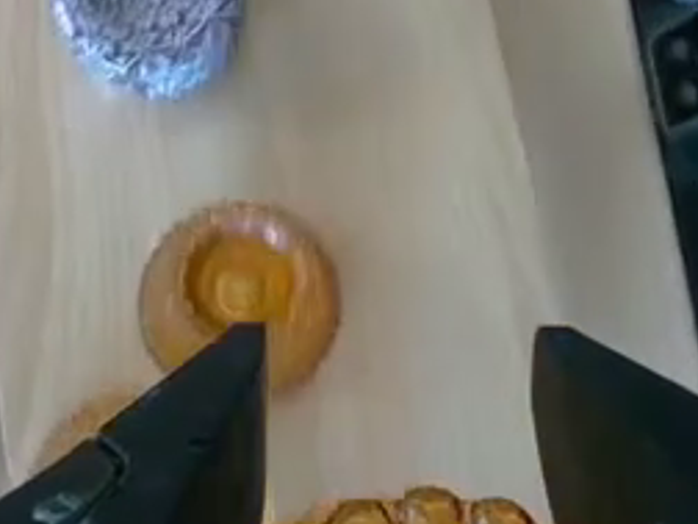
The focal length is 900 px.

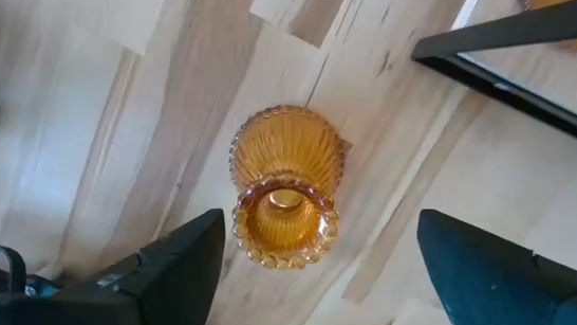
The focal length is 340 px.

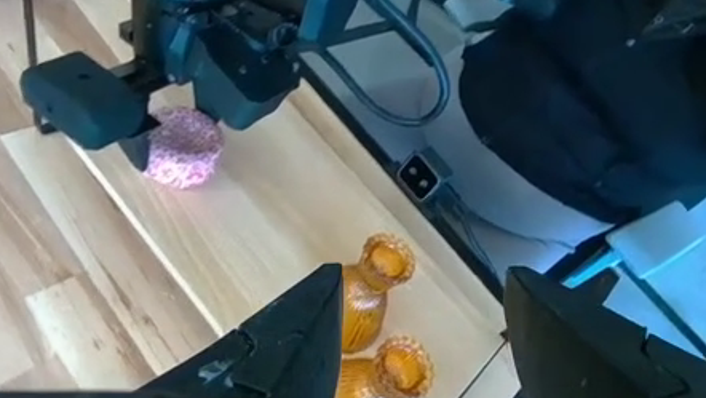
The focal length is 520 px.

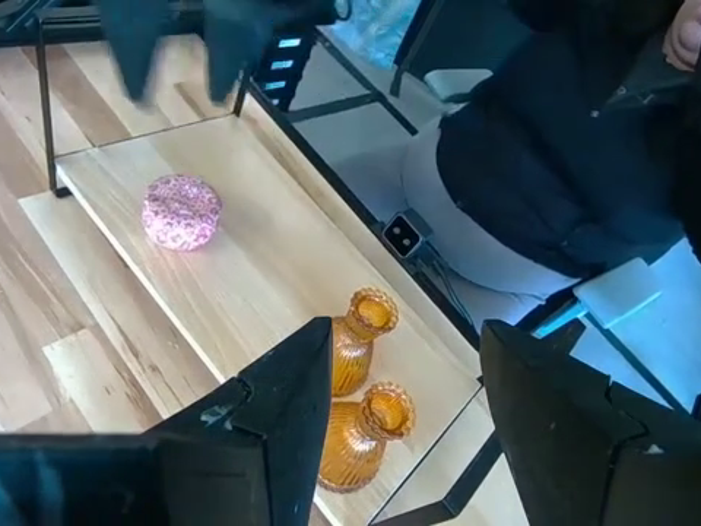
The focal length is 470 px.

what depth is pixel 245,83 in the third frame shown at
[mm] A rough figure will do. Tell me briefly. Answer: The depth is 323 mm.
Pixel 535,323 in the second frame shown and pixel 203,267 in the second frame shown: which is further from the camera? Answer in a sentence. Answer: Pixel 203,267 in the second frame shown is the farther one.
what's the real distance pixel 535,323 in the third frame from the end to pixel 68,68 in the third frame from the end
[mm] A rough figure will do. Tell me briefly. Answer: Just about 242 mm.
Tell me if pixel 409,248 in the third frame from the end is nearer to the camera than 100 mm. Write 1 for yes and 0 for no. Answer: 0
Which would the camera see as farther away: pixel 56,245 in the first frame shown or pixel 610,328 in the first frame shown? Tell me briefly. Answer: It would be pixel 610,328 in the first frame shown.
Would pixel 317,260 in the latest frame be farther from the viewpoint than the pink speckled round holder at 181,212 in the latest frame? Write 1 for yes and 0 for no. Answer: 1
